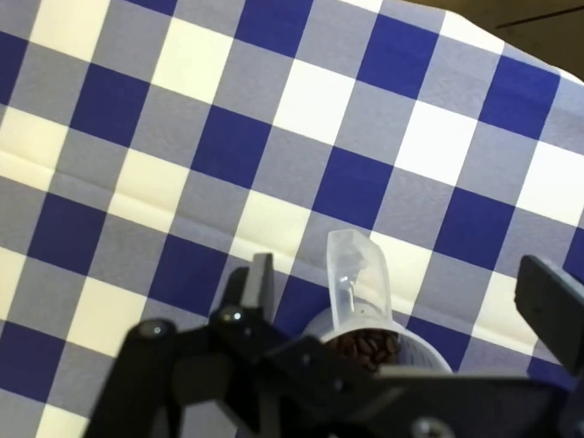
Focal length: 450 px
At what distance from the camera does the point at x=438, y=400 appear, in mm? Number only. 84
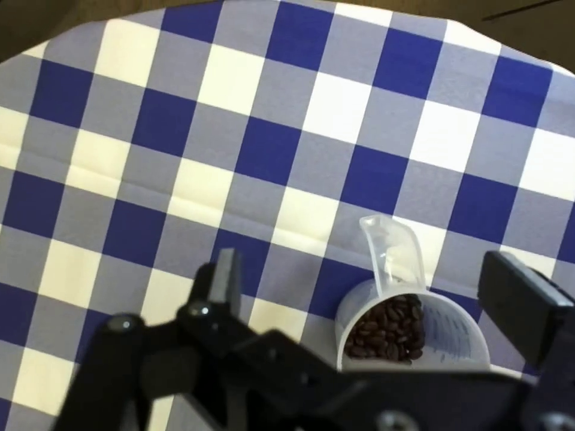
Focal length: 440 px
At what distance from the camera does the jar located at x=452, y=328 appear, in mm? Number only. 284
